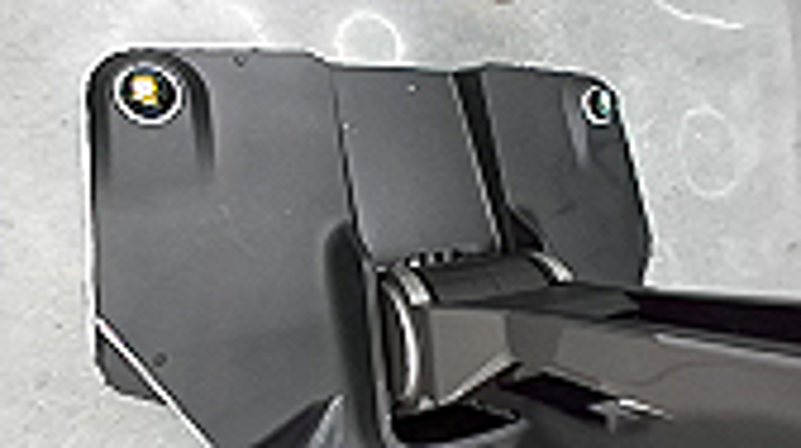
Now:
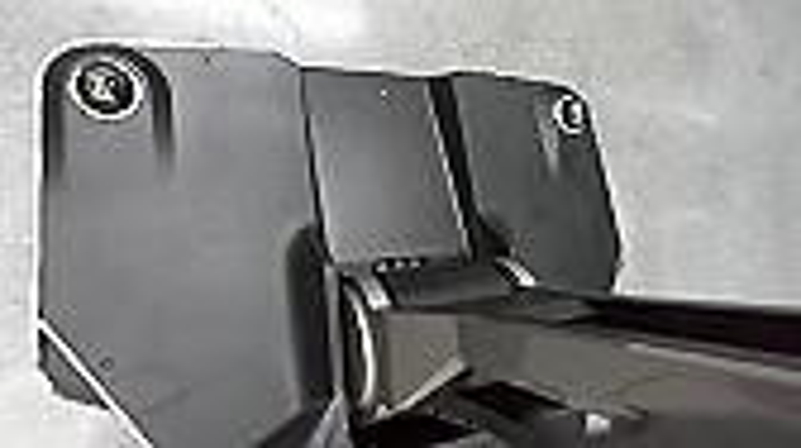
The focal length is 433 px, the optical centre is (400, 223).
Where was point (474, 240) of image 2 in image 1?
[503, 231]
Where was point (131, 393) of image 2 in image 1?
[183, 387]
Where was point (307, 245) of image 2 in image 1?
[345, 241]
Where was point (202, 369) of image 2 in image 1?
[249, 364]
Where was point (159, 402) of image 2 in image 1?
[210, 396]
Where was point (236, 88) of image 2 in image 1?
[270, 88]
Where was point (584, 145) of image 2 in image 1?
[612, 135]
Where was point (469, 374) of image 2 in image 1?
[515, 368]
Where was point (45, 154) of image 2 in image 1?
[93, 160]
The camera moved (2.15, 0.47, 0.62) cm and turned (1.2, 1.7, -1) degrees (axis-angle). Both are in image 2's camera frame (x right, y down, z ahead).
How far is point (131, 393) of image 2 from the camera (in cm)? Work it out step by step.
In image 1: (183, 387)
Lens distortion: small
With the camera's turn undone = (183, 387) rotated by (-1.2, -1.7, 1) degrees = (162, 396)
Shift in x = 162 − 131 = 31 px
Pixels from centre = 162 − 400 = -238 px
Depth = (focal length × move right − pixels from centre × move ahead) ÷ shift = (433 × 2.15 − (-238) × 0.62) ÷ 31 = (930.95 − (-147.56)) ÷ 31 = 1078.51 ÷ 31 = 34.8 cm
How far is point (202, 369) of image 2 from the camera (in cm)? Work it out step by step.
In image 1: (249, 364)
Lens distortion: small
With the camera's turn undone = (249, 364) rotated by (-1.2, -1.7, 1) degrees = (231, 373)
Shift in x = 231 − 202 = 29 px
Pixels from centre = 231 − 400 = -169 px
Depth = (focal length × move right − pixels from centre × move ahead) ÷ shift = (433 × 2.15 − (-169) × 0.62) ÷ 29 = (930.95 − (-104.78)) ÷ 29 = 1035.73 ÷ 29 = 35.7 cm
